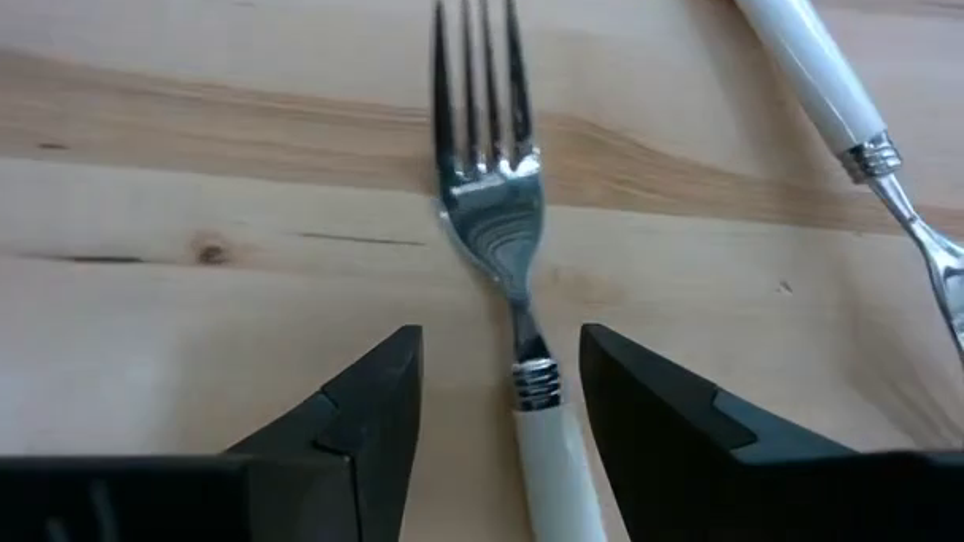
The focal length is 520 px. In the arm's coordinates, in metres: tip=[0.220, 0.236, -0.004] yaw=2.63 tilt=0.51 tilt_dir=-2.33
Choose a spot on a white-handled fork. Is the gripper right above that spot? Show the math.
White-handled fork: pixel (507, 256)
Going straight down, the gripper lands at: (502, 349)
Error right in the picture ≈ 0.001 m
Error up in the picture ≈ 0.020 m
Picture right, in the arm's axes = (cos(yaw), sin(yaw)) = (cos(2.63), sin(2.63)) = (-0.872, 0.490)
Picture up, in the arm's axes = (-sin(yaw), cos(yaw)) = (-0.490, -0.872)
Move = error right × picture right + error up × picture up = 0.001 × (-0.872, 0.490) + 0.020 × (-0.490, -0.872) = (-0.011, -0.017) m
Target = tip + move = (0.220, 0.236) + (-0.011, -0.017) = (0.209, 0.219) m
Length of the move = √((-0.011)² + (-0.017)²) = 0.02025 m
Lined up (within 0.02 m)? 0.02025 ≥ 0.02, so no
